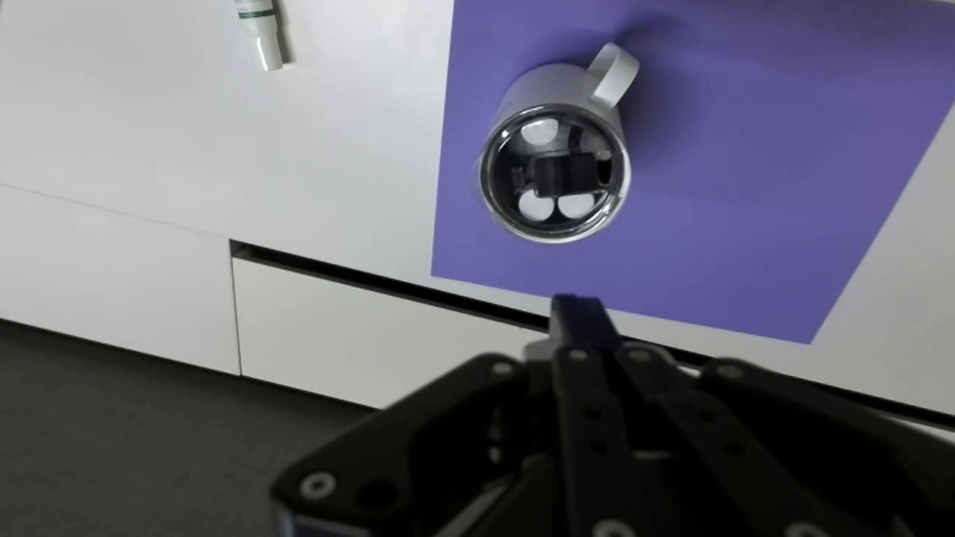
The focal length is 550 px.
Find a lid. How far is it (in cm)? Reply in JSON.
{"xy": [552, 159], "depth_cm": 30.6}
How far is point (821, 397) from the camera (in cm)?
11.3
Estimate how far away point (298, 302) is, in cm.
52.0
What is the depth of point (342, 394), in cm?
58.2
